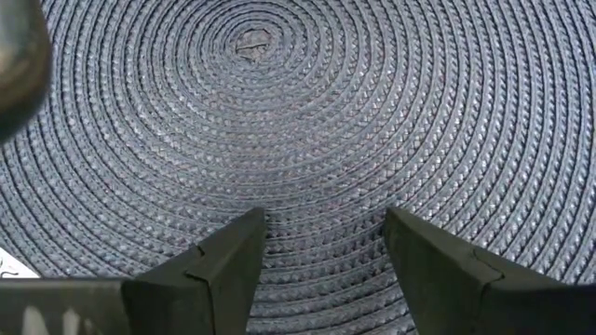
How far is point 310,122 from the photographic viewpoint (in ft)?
0.383

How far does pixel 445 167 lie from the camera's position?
0.354 ft

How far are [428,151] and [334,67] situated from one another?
0.048 m

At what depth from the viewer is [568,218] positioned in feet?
0.326

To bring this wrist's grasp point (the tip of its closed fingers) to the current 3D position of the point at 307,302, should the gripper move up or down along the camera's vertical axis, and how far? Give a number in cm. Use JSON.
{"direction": "down", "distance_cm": 2.6}

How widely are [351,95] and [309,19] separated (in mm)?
35

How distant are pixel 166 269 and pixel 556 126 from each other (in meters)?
0.132

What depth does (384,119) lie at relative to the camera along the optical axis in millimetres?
114

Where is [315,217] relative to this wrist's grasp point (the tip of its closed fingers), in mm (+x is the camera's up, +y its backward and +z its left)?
(2, -1, 5)

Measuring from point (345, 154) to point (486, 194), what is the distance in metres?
0.051

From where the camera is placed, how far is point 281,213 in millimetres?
112

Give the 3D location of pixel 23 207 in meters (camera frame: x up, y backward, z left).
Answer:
(-0.013, -0.105, 0.098)

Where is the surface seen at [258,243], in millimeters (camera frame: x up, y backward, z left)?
(-22, -93, 13)

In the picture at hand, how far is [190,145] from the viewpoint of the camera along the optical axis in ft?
0.380

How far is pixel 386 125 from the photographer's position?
113 mm

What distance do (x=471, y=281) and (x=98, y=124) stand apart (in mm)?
130

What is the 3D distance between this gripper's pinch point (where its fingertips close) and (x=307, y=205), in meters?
0.010

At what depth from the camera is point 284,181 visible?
0.376 feet

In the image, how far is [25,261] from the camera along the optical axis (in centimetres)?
10.2

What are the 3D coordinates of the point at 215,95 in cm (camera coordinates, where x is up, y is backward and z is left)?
(3.0, -11.9, 3.3)

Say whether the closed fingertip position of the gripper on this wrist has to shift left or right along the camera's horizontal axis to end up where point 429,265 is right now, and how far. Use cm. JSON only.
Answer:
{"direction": "right", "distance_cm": 2.3}
